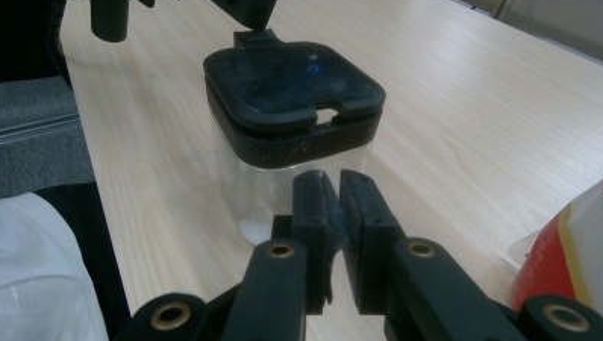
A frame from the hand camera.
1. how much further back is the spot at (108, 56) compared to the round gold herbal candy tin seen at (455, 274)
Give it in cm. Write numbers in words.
can't see any round gold herbal candy tin
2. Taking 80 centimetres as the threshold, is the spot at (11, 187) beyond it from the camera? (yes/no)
yes
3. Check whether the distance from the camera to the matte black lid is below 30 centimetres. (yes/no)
yes
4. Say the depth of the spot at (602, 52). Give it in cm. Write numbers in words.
one hundred twenty-six centimetres
